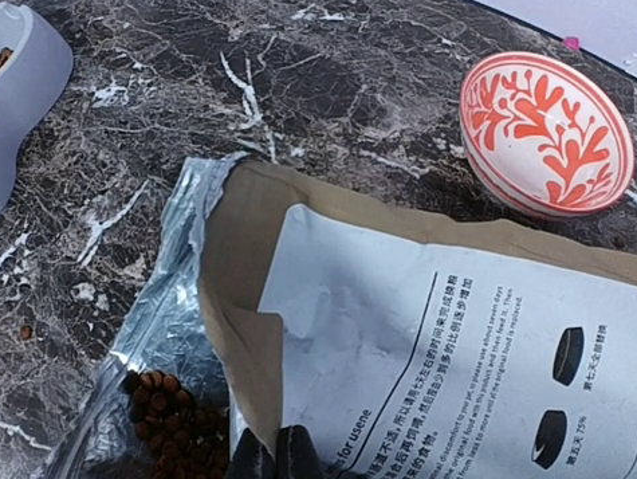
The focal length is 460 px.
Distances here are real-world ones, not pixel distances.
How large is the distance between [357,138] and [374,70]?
66 mm

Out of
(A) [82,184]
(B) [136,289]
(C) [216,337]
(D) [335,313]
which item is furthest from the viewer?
(A) [82,184]

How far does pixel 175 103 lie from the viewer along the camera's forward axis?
310 millimetres

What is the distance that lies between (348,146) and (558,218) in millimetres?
140

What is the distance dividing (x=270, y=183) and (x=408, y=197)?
0.143 meters

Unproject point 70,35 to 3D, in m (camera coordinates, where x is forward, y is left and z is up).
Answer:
(0.348, 0.224, 0.186)

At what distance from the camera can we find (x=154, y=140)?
297 millimetres

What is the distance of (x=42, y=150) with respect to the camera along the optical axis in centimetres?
29.4

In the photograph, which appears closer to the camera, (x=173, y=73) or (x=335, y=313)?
(x=335, y=313)

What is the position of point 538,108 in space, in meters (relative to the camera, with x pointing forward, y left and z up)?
(0.279, -0.150, 0.086)

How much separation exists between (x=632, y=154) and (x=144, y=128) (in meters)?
0.321

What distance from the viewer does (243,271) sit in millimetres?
142

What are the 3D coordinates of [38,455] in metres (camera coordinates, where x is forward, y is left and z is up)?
(0.208, 0.156, -0.127)

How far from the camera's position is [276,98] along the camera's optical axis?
0.313m

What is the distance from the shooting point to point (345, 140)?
0.979 feet

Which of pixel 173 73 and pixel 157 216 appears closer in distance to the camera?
pixel 157 216

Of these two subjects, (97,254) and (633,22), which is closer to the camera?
(97,254)

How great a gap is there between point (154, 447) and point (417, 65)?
30.9 centimetres

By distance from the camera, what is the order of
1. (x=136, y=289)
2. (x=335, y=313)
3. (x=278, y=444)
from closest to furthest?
(x=278, y=444) → (x=335, y=313) → (x=136, y=289)

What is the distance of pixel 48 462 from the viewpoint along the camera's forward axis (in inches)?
8.14

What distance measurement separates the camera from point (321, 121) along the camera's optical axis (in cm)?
30.4

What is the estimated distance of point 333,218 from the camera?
0.522 feet

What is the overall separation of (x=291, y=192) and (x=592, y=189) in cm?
19.9
